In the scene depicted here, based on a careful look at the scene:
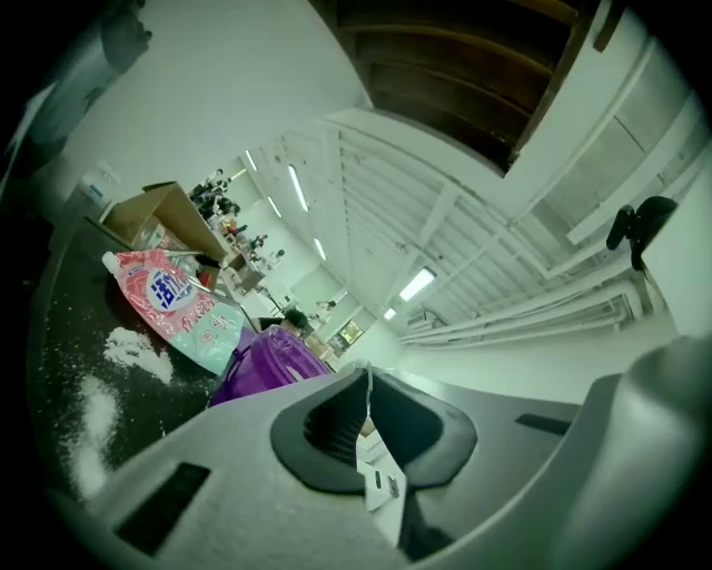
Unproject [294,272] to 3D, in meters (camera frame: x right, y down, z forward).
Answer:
(-2.252, -0.458, 5.378)

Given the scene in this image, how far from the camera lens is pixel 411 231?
222.2 centimetres

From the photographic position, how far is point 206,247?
2.383 ft

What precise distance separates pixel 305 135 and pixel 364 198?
1.515 meters

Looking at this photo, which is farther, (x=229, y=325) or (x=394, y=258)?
(x=394, y=258)

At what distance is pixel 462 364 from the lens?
2270 mm

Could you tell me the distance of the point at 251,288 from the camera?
3911 millimetres

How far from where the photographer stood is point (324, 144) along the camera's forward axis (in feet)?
5.971

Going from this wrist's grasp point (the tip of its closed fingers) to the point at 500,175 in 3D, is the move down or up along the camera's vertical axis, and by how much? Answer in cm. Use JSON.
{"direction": "up", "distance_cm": 77.7}

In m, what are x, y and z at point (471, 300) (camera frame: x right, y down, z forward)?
(1.591, 0.206, 2.197)

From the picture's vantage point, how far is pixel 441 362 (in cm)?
289.8

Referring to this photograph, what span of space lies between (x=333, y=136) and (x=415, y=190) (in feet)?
4.336

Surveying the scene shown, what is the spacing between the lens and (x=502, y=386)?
1.271 metres

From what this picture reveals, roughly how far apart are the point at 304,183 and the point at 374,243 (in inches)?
88.16

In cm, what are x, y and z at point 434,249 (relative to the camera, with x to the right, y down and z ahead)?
(97.3, -48.3, 212.8)

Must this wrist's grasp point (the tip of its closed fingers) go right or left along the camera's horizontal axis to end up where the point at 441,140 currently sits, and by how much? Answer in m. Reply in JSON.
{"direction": "right", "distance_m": 0.549}

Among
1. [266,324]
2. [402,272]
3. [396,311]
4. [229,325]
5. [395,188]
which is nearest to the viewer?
[229,325]

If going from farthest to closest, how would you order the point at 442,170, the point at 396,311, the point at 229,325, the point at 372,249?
the point at 396,311, the point at 372,249, the point at 442,170, the point at 229,325

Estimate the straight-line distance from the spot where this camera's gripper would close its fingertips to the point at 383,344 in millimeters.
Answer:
5118

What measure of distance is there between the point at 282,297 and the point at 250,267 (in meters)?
1.938

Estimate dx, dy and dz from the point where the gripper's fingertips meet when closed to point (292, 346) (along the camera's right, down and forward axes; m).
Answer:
(-0.111, 0.037, 0.121)

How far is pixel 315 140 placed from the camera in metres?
2.123

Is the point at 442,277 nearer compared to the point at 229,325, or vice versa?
the point at 229,325

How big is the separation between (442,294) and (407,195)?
1.704 m

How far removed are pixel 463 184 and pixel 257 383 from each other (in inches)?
59.54

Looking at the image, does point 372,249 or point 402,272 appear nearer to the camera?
point 402,272

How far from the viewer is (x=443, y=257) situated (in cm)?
209.9
